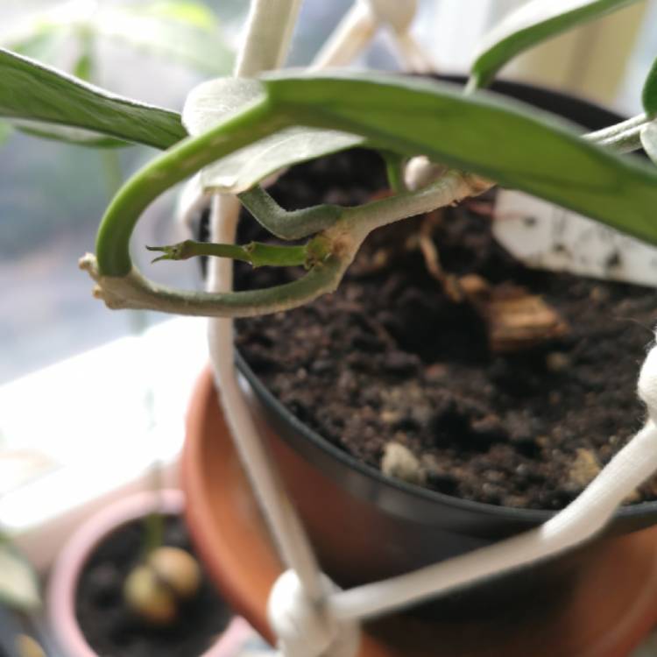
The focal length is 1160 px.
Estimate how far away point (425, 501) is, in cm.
25.7
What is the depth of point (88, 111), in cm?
21.0
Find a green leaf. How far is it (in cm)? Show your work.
Pixel: (261, 151)
Edge pixels: (182, 113), (361, 143)
Size in pixels = √((361 - 182)² + (143 - 113)²) = 181 px
Real size ≈ 3.0 cm
Depth = focal length × real size / size in pixels = 1160 × 3.0 / 181 = 19.2 cm
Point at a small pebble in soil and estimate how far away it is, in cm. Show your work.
Pixel: (401, 463)
Edge pixels: (384, 448), (422, 482)
Size in pixels = √((422 - 384)² + (482 - 448)²) = 51 px
Real size ≈ 1.2 cm
Depth = focal length × real size / size in pixels = 1160 × 1.2 / 51 = 27.3 cm
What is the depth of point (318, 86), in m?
0.17
